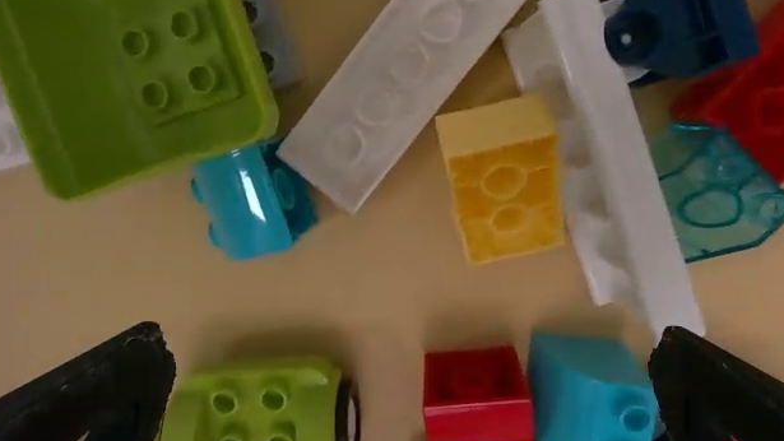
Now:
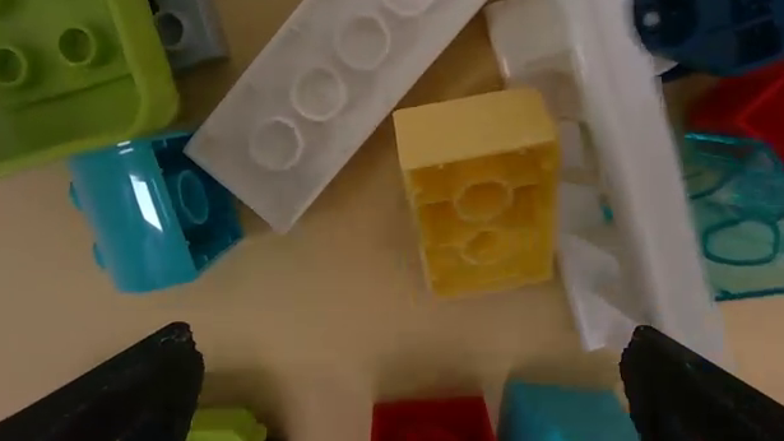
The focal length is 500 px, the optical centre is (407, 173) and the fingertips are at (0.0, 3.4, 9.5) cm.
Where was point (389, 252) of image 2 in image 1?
[436, 227]
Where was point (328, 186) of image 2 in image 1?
[386, 176]
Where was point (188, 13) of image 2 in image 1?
[277, 50]
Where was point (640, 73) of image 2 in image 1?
[615, 81]
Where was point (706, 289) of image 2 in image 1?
[681, 254]
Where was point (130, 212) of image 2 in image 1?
[240, 200]
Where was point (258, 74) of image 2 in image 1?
[330, 92]
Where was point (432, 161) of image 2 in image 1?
[465, 152]
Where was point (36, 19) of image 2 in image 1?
[173, 61]
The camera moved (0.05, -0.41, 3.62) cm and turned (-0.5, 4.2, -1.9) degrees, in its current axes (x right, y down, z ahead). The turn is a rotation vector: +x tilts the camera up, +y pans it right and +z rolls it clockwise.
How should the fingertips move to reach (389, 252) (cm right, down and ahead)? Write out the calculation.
In image 1: (436, 227)
Lens distortion: small
Without the rotation = (436, 227) rotated by (0.5, -4.2, 1.9) degrees = (398, 223)
Parallax in y = 223 − 252 = -29 px
Pixels from centre = 223 − 173 = 50 px
Depth = (focal length × move down − pixels from centre × move ahead) ÷ parallax = (500 × (-0.41) − 50 × 3.62) ÷ (-29) = (-205 − 181) ÷ (-29) = -386 ÷ (-29) = 13.3 cm
Right of the camera = (x − centre x) × depth ÷ focal length = (389 − 407) × 13.3 ÷ 500 = -0.5 cm
Down from the camera = (y − centre y) × depth ÷ focal length = (252 − 173) × 13.3 ÷ 500 = 2.1 cm
From the fingertips = (right, down, depth) − fingertips = (-0.5, 2.1, 13.3) − (0.0, 3.4, 9.5) = (-0.5, -1.3, 3.8) cm
Between the fingers? no
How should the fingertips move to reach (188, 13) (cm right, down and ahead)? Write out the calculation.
In image 1: (277, 50)
Lens distortion: small
Without the rotation = (277, 50) rotated by (0.5, -4.2, 1.9) degrees = (241, 38)
Parallax in x = 241 − 188 = 53 px
Pixels from centre = 241 − 407 = -166 px
Depth = (focal length × move right − pixels from centre × move ahead) ÷ parallax = (500 × 0.05 − (-166) × 3.62) ÷ 53 = (25 − (-600.92)) ÷ 53 = 625.92 ÷ 53 = 11.8 cm
Right of the camera = (x − centre x) × depth ÷ focal length = (188 − 407) × 11.8 ÷ 500 = -5.2 cm
Down from the camera = (y − centre y) × depth ÷ focal length = (13 − 173) × 11.8 ÷ 500 = -3.8 cm
From the fingertips = (right, down, depth) − fingertips = (-5.2, -3.8, 11.8) − (0.0, 3.4, 9.5) = (-5.2, -7.2, 2.3) cm
Between the fingers? no
